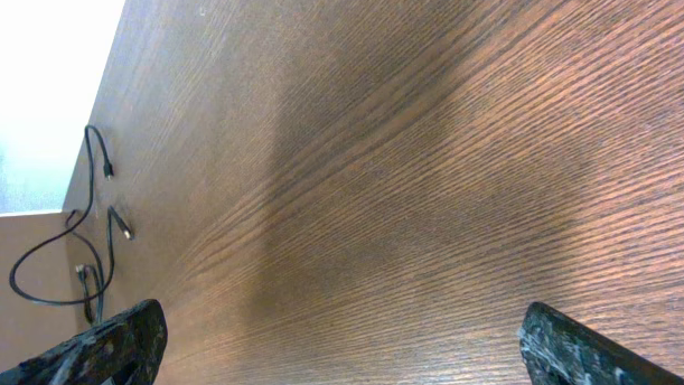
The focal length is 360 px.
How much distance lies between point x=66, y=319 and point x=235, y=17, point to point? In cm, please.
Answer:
95.3 cm
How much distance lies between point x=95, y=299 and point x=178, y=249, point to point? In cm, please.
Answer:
46.3 cm
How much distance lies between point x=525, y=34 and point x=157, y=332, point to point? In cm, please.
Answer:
16.5 cm
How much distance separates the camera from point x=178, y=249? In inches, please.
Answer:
16.1 in
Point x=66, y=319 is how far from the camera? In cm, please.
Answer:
89.1 cm
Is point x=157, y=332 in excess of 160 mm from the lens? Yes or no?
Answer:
no
